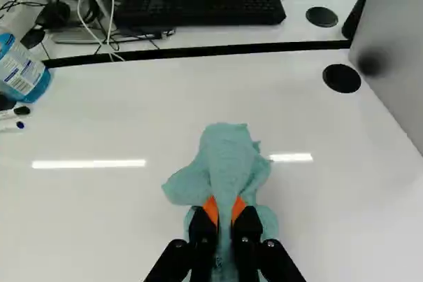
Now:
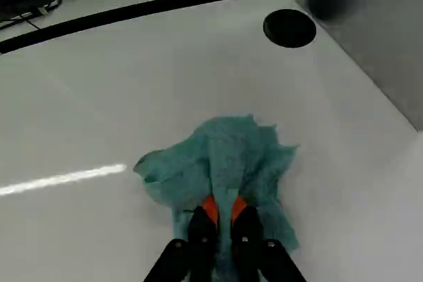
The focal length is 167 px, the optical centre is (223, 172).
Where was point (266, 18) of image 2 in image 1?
[325, 68]
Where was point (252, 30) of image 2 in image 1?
[312, 76]
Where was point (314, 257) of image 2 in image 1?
[347, 238]
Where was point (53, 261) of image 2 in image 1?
[169, 210]
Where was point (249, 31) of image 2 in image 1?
[312, 76]
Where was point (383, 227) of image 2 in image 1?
[397, 226]
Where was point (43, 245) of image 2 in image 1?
[162, 199]
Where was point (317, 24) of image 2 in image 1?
[362, 78]
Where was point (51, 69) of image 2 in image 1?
[169, 81]
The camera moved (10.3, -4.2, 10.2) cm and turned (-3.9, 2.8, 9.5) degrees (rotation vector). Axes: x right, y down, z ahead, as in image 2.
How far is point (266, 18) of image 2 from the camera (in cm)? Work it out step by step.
Same point in image 1: (325, 68)
Lens distortion: small
Corrected for the turn = (325, 68) rotated by (3.9, -2.8, -9.5) degrees = (299, 39)
Parallax in x = 299 − 266 = 33 px
Pixels from centre = 299 − 223 = 76 px
Depth = (focal length × move right − pixels from centre × move ahead) ÷ parallax = (167 × 10.3 − 76 × 10.2) ÷ 33 = (1720.1 − 775.2) ÷ 33 = 944.9 ÷ 33 = 28.6 cm
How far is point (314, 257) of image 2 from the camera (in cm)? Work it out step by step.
Same point in image 1: (347, 238)
Lens distortion: small
Corrected for the turn = (347, 238) rotated by (3.9, -2.8, -9.5) degrees = (340, 204)
Parallax in y = 204 − 257 = -53 px
Pixels from centre = 204 − 172 = 32 px
Depth = (focal length × move down − pixels from centre × move ahead) ÷ parallax = (167 × (-4.2) − 32 × 10.2) ÷ (-53) = (-701.4 − 326.4) ÷ (-53) = -1027.8 ÷ (-53) = 19.4 cm
